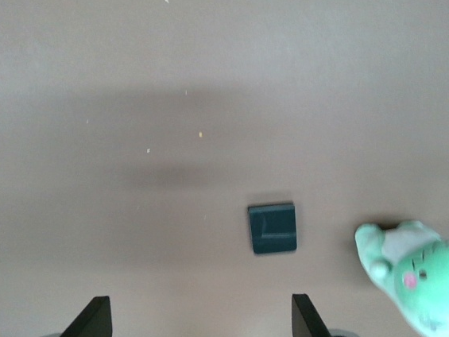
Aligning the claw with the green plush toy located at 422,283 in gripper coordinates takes 23.6 centimeters to the right and 6.6 centimeters down.
